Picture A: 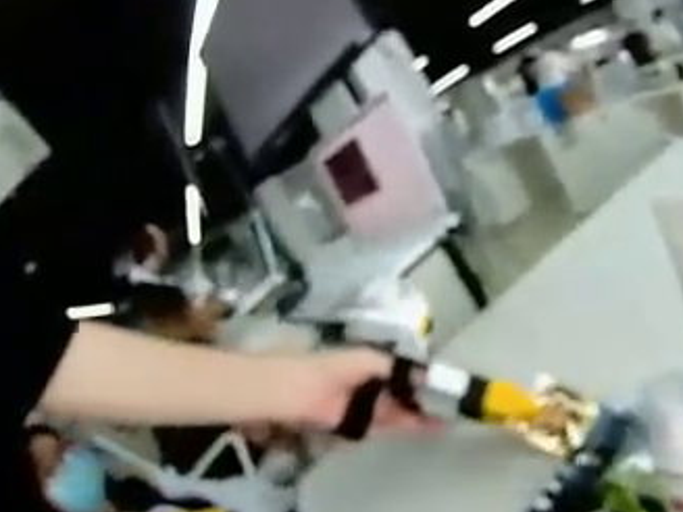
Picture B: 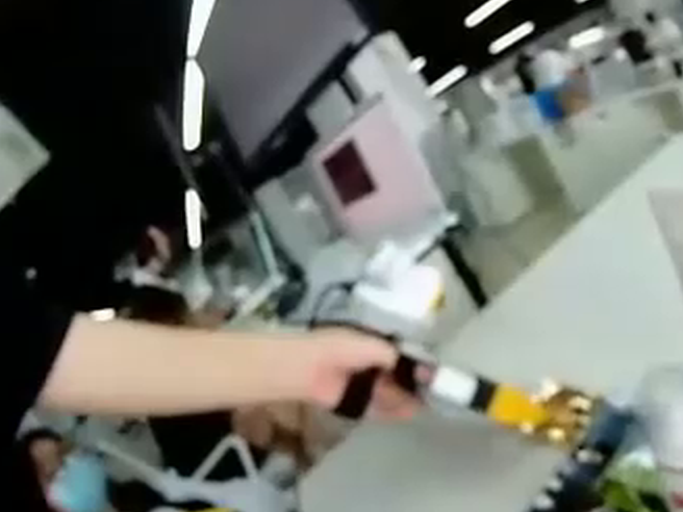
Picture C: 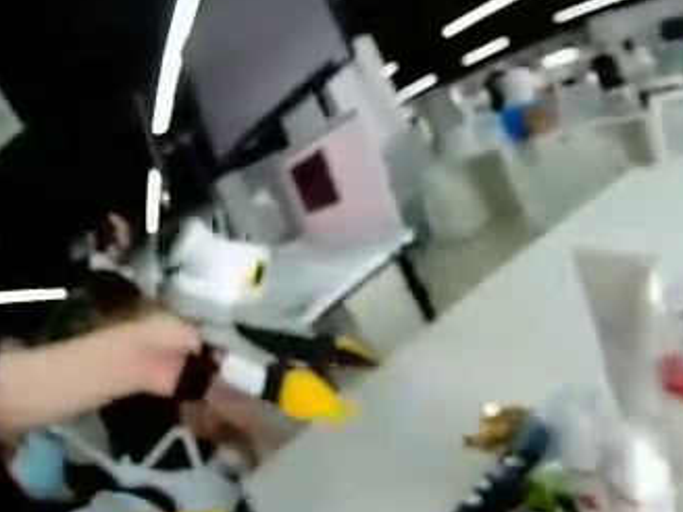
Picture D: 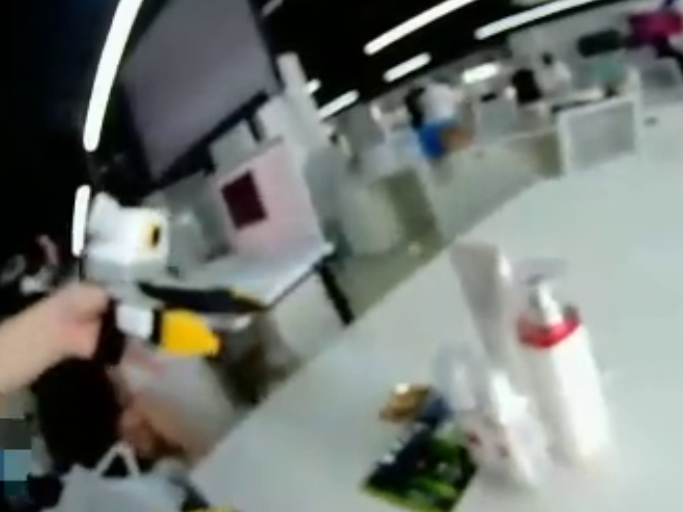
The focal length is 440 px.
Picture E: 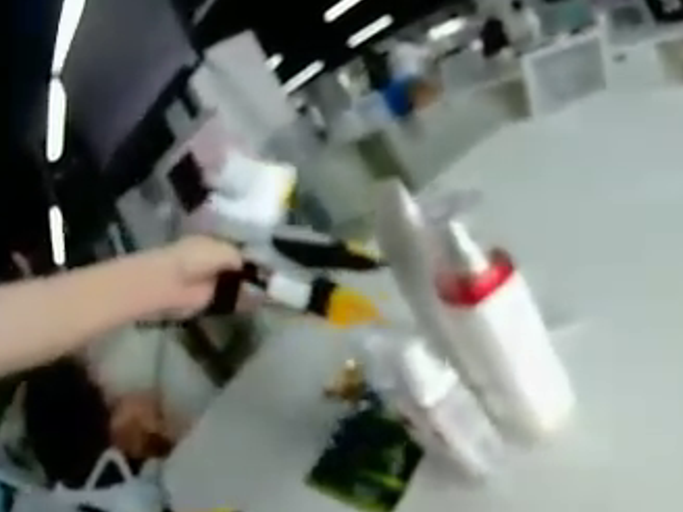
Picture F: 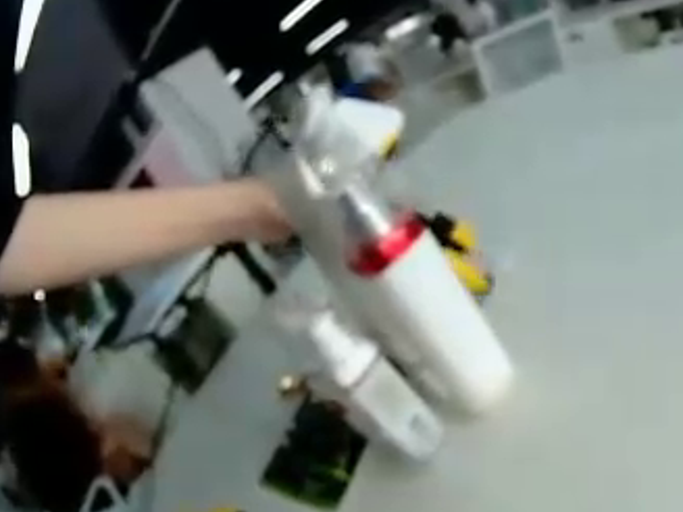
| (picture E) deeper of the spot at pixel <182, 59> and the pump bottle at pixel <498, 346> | the spot at pixel <182, 59> |
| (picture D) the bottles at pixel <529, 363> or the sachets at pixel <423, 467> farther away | the sachets |
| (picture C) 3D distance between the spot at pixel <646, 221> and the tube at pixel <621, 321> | 60 cm |
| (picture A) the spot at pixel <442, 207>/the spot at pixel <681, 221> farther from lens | the spot at pixel <442, 207> |
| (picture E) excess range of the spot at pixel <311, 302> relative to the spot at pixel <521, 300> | 12 cm |
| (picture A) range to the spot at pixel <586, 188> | 262 cm |
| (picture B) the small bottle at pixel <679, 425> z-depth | 13 cm |
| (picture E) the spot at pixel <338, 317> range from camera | 33 cm |
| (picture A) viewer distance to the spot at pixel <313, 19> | 59 cm |
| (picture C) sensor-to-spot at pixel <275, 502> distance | 47 cm |
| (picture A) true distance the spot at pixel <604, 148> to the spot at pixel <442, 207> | 228 cm |
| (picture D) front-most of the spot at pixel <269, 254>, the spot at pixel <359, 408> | the spot at pixel <359, 408> |
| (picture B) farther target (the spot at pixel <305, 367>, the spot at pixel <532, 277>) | the spot at pixel <532, 277> |
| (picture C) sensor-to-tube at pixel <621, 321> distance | 19 cm |
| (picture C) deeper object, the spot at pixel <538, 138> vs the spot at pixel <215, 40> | the spot at pixel <538, 138> |
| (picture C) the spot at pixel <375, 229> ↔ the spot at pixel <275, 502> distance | 50 cm |
